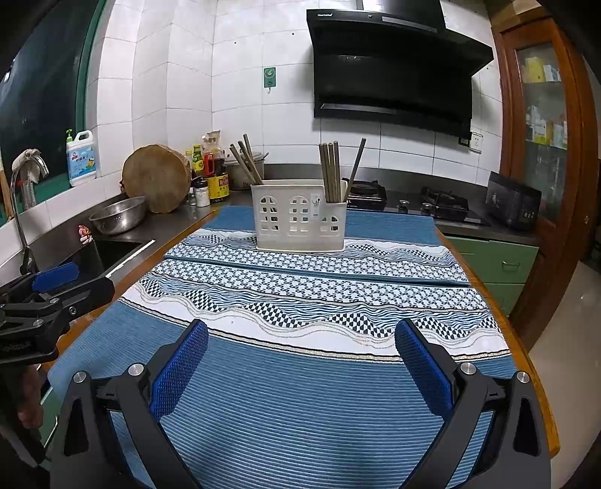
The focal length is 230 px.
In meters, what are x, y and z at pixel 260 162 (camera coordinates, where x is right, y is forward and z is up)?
(-0.202, 1.107, 0.479)

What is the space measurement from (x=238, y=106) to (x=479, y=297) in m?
1.408

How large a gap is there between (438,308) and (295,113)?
1.189m

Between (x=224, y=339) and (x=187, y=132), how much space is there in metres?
1.109

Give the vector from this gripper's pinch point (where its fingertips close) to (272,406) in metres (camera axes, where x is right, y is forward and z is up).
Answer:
(-0.029, 0.073, -0.119)

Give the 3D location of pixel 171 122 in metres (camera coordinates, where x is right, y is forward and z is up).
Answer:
(-0.593, 0.824, 0.618)

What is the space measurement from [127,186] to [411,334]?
116.4cm

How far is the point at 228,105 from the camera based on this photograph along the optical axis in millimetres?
1115

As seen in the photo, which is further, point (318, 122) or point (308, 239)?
point (318, 122)

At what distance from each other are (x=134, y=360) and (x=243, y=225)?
0.471m

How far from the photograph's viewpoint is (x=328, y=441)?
0.544ft

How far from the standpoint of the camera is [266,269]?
0.435 meters

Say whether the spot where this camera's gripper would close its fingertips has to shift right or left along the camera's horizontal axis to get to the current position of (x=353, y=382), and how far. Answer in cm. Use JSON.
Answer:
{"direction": "right", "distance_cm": 5.9}

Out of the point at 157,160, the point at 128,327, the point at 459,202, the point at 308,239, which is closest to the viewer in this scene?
the point at 128,327

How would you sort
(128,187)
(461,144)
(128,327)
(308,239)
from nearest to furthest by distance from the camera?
1. (128,327)
2. (308,239)
3. (128,187)
4. (461,144)

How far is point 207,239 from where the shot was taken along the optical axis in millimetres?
554

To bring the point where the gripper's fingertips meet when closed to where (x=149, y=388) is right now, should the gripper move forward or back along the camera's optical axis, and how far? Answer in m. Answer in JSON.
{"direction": "back", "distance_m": 0.071}

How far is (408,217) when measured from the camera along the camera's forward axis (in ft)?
2.074

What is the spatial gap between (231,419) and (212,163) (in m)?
0.962

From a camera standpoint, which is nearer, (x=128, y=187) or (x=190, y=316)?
(x=190, y=316)

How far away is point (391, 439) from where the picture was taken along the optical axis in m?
0.159

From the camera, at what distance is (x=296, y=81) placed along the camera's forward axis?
1.002 metres

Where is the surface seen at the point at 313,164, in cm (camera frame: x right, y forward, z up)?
(7.8, 120.6, 50.1)

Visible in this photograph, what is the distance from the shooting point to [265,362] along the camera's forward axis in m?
0.254

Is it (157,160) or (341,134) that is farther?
(341,134)

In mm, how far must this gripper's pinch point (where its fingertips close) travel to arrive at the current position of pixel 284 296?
239

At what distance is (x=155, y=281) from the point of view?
1.284 feet
